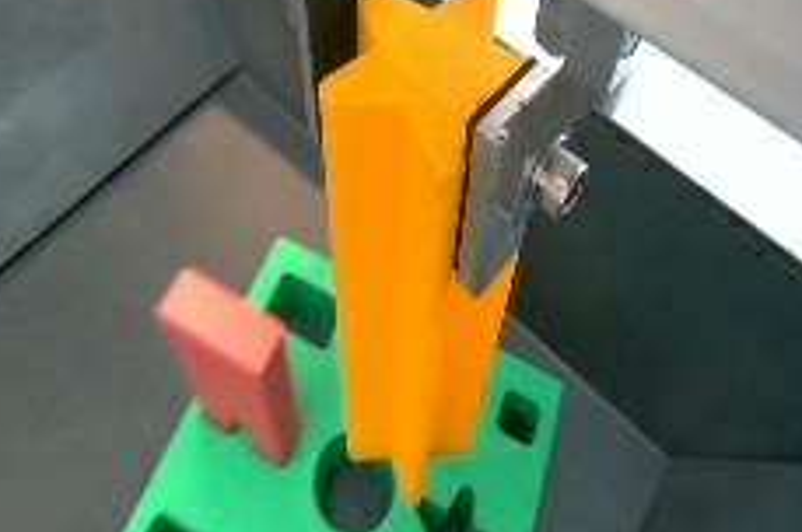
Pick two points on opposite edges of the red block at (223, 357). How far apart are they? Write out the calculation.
True size ~ 9.0 cm
Opposite edges: (155, 313), (296, 404)
Apparent size = sqrt((296 - 155)**2 + (404 - 313)**2) = 168 px
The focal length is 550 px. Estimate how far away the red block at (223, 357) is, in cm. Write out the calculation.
Distance = focal length * true size / apparent size = 550 * 9.0 / 168 = 29.5 cm
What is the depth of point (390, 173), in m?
0.14
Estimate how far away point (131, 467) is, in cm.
40.0
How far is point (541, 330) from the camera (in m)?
0.46
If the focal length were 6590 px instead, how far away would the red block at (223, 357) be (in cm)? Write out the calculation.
Distance = focal length * true size / apparent size = 6590 * 9.0 / 168 = 353.0 cm
